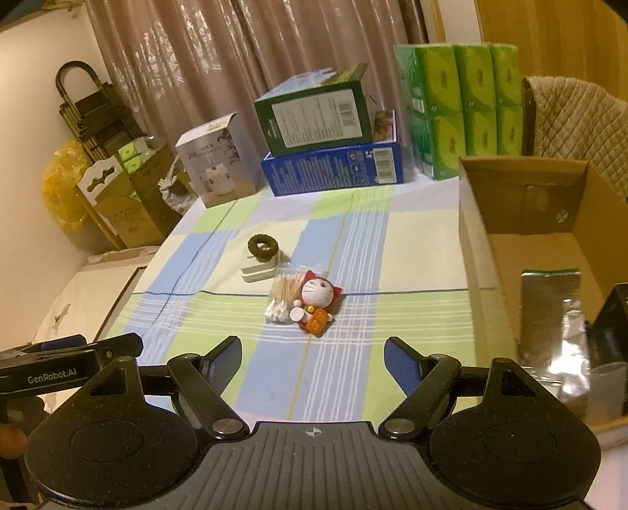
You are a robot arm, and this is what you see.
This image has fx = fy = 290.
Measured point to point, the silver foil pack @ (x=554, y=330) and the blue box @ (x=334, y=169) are 461 millimeters apart.
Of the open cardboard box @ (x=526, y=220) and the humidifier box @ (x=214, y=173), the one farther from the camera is the humidifier box.
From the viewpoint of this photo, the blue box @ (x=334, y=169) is 543 millimeters away.
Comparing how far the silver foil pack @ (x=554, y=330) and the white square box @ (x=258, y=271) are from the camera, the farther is the white square box.
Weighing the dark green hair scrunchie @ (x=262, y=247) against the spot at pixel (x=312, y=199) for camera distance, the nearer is the dark green hair scrunchie @ (x=262, y=247).
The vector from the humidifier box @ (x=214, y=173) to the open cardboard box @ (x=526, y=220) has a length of 616 millimeters.
